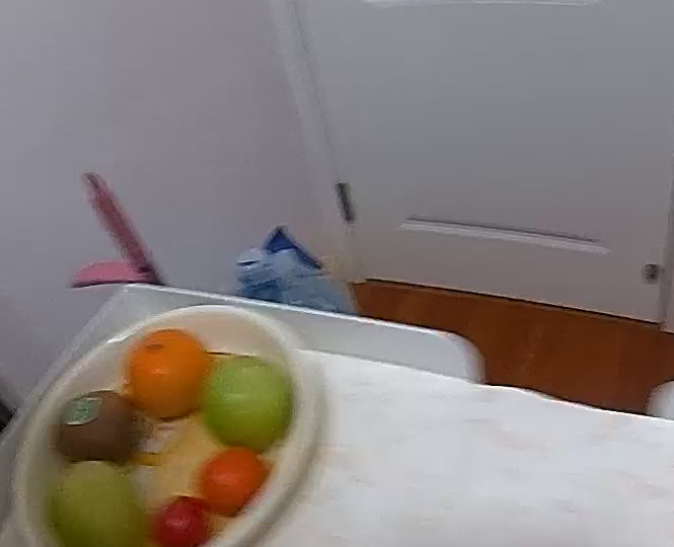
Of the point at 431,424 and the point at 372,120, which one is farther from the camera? the point at 372,120
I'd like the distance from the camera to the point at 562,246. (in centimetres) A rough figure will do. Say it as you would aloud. one hundred twenty-nine centimetres
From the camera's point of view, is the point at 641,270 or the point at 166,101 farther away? the point at 641,270
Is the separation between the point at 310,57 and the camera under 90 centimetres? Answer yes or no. no
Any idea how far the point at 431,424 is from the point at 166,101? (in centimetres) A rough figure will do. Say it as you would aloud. ninety centimetres
